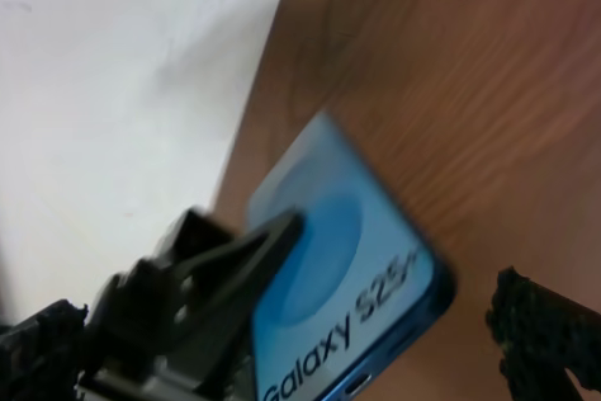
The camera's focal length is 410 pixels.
What left-right shift would put the TCP in line with the phone at (360, 291)?
2.6 cm to the right
Distance the end effector must still advance to come level with the phone at (360, 291)?
2.2 cm
